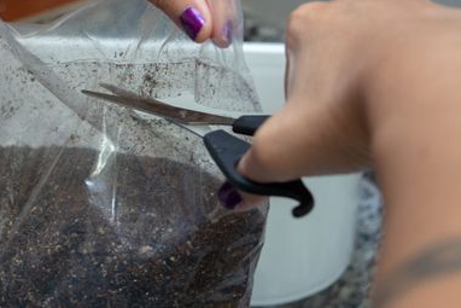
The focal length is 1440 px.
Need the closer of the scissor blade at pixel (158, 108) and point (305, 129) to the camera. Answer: Point (305, 129)
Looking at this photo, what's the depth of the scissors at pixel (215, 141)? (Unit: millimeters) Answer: Approx. 892 mm
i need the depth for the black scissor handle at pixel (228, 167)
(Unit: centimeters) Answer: Approx. 85.7 cm
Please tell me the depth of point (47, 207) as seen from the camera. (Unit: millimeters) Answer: Approx. 1022 mm
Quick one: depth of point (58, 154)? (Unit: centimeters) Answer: Approx. 104.9 cm
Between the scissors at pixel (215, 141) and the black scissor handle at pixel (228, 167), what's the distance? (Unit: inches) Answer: Approx. 1.5 in
